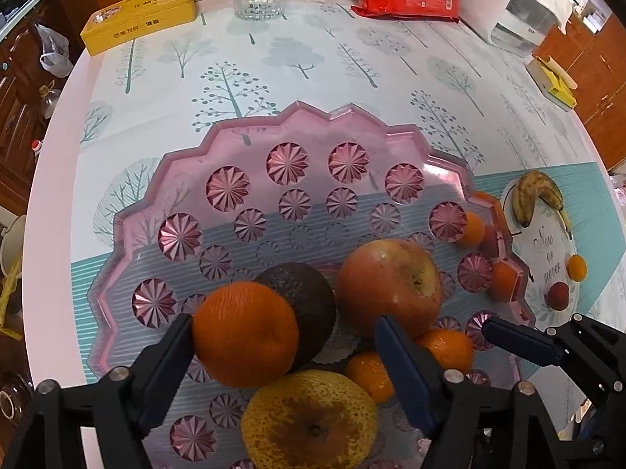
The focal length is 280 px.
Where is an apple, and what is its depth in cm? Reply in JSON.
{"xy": [389, 282], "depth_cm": 14.2}
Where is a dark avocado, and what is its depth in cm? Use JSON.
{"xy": [308, 296], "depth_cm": 15.0}
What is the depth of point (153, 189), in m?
0.148
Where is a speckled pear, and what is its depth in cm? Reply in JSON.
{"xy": [308, 427], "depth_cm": 10.8}
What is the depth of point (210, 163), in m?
0.163
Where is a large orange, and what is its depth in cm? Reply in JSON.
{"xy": [247, 332], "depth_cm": 10.5}
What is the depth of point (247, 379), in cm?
11.0
